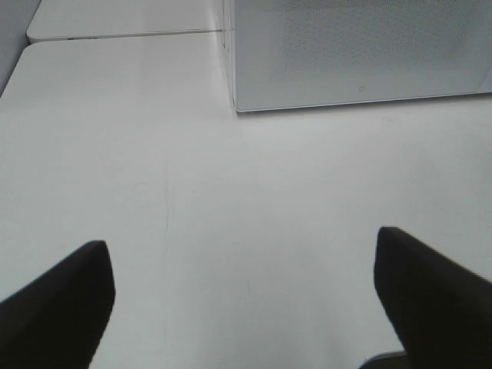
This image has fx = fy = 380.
* **tool-frame planar TCP move to the microwave at (362, 54):** 15.5 centimetres to the right, 3.4 centimetres up
